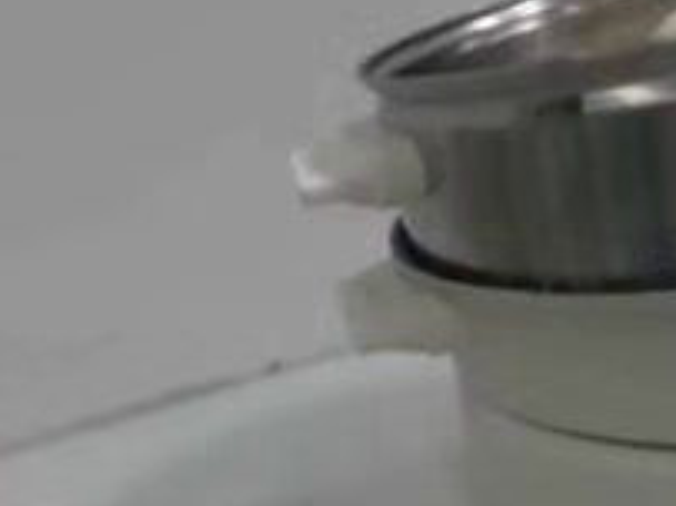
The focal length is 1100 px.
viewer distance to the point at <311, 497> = 23.1 in
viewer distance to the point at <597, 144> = 12.9 in
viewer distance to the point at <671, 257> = 13.0 in
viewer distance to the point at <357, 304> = 17.7 in
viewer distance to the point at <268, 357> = 30.7 in
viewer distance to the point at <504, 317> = 14.9 in
